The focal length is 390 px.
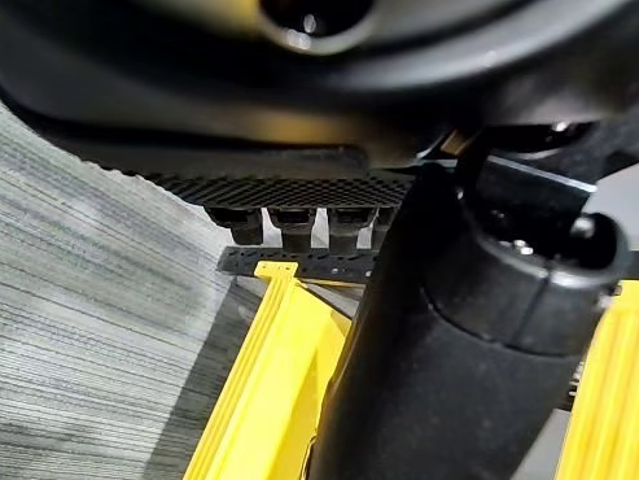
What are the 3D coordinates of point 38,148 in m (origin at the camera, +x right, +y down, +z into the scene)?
(-0.351, -0.112, 0.515)

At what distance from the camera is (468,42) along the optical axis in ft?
0.151

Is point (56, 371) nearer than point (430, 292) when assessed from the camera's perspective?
No

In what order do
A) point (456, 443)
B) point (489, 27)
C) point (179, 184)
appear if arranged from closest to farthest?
point (489, 27), point (456, 443), point (179, 184)

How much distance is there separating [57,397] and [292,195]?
592 mm

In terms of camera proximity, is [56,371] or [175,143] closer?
[175,143]

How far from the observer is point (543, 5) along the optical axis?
42mm

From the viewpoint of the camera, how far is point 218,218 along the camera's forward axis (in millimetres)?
155

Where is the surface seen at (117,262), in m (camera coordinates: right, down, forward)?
(-0.289, 0.034, 0.572)

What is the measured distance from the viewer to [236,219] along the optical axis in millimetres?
160

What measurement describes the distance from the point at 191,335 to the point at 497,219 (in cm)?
64.7

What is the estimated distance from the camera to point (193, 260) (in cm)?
64.5

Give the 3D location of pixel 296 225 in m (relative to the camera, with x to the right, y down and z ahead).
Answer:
(-0.010, -0.006, 0.172)

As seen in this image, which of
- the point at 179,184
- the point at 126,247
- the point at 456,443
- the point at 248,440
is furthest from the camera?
the point at 126,247

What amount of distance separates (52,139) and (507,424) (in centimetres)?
8.4

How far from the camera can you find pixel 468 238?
0.058 metres

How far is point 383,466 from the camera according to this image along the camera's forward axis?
0.071 m

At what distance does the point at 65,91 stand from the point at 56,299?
0.576 meters

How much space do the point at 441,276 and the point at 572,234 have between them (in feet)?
0.073

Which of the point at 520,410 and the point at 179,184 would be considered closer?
the point at 520,410

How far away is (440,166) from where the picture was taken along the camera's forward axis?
2.66 inches

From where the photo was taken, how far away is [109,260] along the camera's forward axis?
0.565 meters

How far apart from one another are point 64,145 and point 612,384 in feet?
1.044
